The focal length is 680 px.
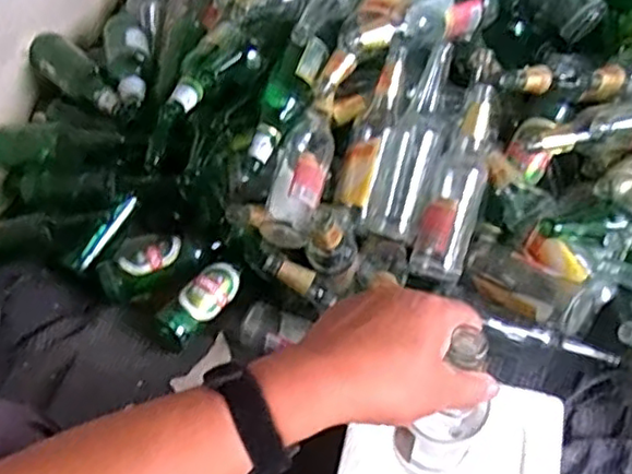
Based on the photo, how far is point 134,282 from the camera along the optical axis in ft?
3.357

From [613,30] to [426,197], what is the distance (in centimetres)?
42.7

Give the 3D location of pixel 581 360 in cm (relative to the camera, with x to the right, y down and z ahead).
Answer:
(36.9, 17.3, 96.4)

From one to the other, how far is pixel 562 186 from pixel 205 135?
0.533m

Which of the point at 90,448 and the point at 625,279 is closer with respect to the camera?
the point at 90,448

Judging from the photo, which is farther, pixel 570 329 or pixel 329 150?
pixel 329 150

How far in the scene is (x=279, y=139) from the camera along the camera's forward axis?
0.926m

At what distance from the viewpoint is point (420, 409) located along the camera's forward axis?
40.9 cm

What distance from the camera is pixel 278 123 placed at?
937 mm

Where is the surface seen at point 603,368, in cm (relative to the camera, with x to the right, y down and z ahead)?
(39.2, 18.0, 94.7)

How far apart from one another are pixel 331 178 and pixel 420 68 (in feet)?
0.651

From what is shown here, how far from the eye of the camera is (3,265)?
104.7 cm

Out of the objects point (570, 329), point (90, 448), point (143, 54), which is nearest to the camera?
point (90, 448)

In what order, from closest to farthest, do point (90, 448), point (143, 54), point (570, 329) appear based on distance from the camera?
point (90, 448) < point (570, 329) < point (143, 54)

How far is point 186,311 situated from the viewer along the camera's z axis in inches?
37.90

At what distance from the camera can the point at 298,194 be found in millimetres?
874

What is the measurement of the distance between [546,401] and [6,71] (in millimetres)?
903

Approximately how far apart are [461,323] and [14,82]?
0.899 m

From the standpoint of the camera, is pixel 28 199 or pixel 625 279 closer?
pixel 625 279

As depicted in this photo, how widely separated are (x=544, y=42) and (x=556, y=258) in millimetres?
389

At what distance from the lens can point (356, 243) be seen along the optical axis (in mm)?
958

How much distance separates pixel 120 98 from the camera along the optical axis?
950 millimetres

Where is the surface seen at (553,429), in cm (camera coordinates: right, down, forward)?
(25.8, 20.9, 75.0)
